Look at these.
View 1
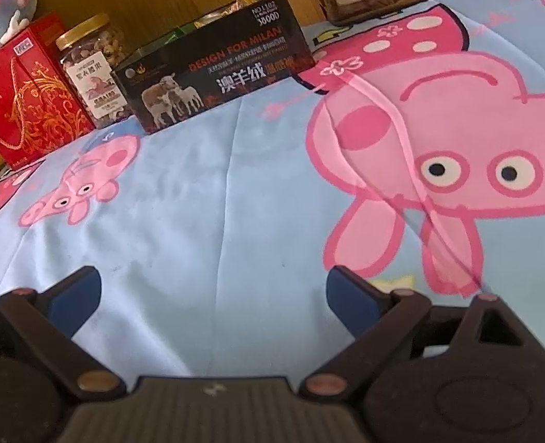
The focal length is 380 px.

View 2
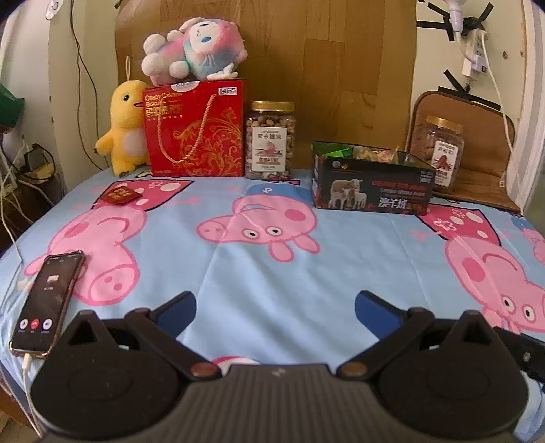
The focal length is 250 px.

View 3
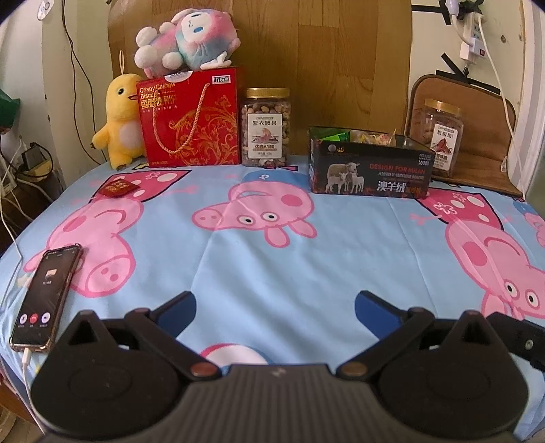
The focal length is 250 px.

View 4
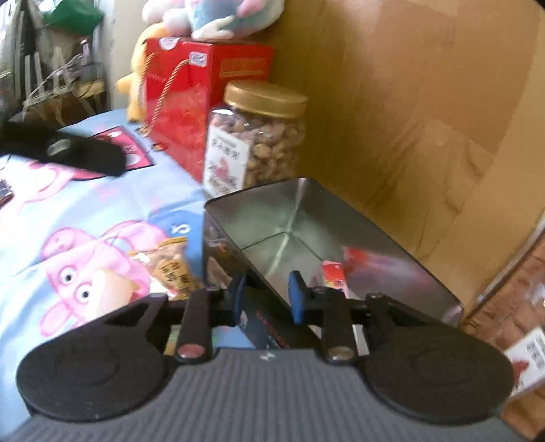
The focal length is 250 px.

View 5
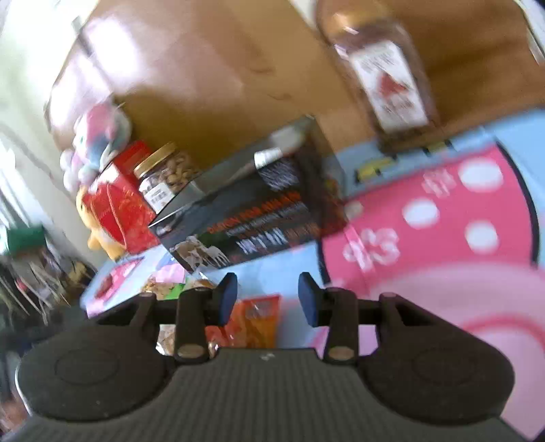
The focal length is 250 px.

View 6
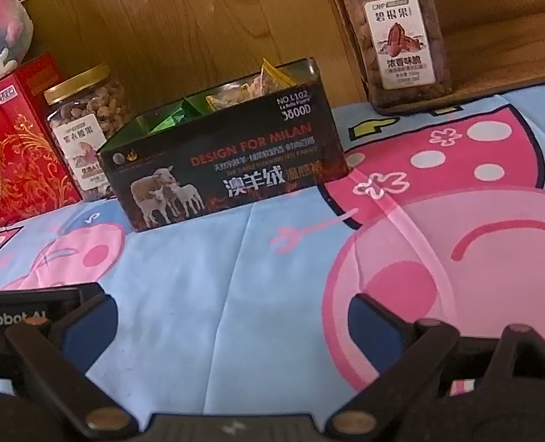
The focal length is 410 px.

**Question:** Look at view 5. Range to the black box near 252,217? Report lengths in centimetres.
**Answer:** roughly 22.3cm

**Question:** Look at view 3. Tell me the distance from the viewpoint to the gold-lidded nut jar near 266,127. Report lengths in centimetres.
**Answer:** roughly 43.2cm

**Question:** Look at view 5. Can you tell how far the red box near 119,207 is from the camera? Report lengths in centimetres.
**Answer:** roughly 45.9cm

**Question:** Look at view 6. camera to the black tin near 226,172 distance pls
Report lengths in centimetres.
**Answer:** roughly 33.7cm

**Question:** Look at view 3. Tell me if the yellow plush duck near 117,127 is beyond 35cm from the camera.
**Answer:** yep

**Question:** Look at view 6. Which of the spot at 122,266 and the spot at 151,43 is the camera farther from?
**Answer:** the spot at 151,43

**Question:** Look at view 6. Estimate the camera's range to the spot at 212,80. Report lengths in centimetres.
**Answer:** roughly 54.5cm

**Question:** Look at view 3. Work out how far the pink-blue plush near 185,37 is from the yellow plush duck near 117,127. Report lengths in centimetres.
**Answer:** roughly 24.4cm

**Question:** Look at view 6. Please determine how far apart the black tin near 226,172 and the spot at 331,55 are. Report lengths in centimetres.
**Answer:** roughly 27.7cm

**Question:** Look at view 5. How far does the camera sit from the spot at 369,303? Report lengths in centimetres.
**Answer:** roughly 8.4cm

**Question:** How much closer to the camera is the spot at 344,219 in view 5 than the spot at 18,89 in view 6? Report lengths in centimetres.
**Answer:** 20.5cm

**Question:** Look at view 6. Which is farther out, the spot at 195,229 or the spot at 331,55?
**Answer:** the spot at 331,55

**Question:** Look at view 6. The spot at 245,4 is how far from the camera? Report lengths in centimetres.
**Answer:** roughly 48.3cm

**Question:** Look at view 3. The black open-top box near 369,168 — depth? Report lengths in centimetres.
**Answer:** roughly 35.3cm

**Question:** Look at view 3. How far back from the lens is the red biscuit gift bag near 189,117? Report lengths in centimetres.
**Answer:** roughly 42.7cm

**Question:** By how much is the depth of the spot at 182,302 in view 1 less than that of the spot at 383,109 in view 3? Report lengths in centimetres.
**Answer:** 30.7cm

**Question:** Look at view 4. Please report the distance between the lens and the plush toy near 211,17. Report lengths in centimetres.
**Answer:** roughly 22.7cm

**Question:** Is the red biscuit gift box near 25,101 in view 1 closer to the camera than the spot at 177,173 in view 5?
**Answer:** nope

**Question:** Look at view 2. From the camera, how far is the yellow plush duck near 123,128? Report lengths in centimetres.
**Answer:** roughly 44.2cm

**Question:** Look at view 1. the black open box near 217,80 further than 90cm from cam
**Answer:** nope

